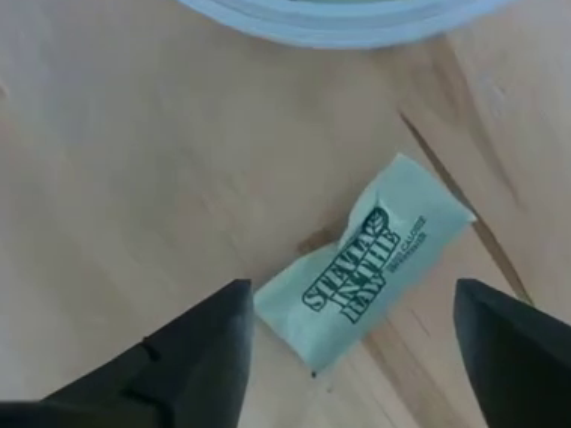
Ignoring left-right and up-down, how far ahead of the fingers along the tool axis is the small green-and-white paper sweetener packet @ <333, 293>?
about 23 mm
